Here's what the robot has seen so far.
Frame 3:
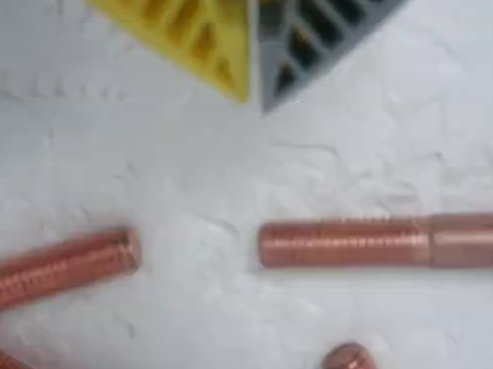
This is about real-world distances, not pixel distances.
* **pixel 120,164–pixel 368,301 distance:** 3.6 inches
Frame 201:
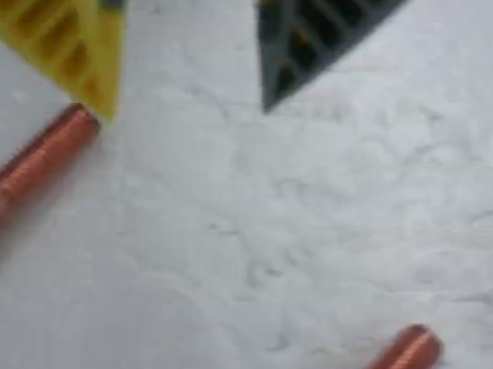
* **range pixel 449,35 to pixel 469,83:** 0.8 inches
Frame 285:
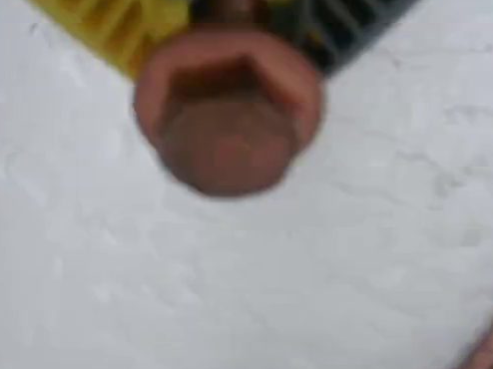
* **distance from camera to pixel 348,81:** 9.0 inches
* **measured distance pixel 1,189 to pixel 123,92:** 3.4 inches
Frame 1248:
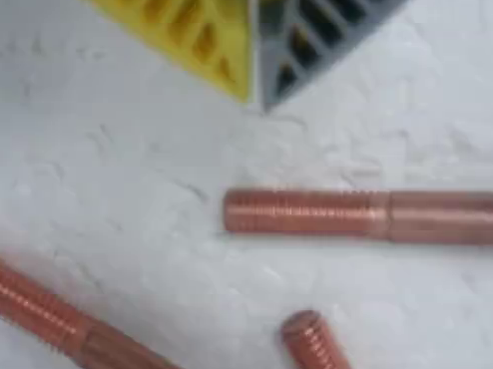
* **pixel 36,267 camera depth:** 5.5 inches
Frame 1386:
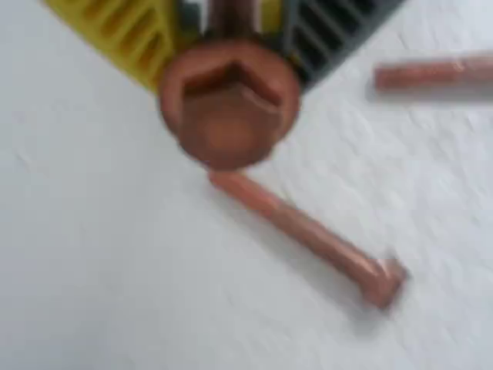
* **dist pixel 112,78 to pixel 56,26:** 1.8 inches
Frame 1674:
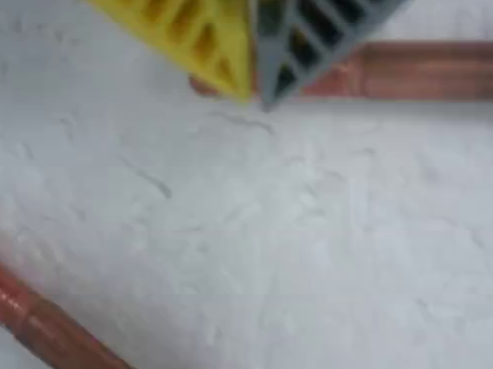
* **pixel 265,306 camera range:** 5.7 inches
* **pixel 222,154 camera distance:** 5.8 inches
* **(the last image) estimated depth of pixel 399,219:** 5.6 inches
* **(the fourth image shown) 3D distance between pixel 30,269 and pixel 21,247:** 0.3 inches
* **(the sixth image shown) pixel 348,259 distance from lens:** 5.7 inches
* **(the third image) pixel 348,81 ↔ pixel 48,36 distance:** 6.0 inches
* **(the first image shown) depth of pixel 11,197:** 5.9 inches
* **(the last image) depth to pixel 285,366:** 5.7 inches
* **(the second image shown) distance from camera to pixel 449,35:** 6.7 inches
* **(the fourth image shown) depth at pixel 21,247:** 5.5 inches
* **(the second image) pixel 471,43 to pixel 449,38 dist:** 0.3 inches
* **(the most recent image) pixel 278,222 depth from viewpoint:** 5.7 inches
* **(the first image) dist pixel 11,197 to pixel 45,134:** 0.9 inches
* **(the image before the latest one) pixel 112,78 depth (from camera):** 8.9 inches
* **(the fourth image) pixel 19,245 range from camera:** 5.5 inches
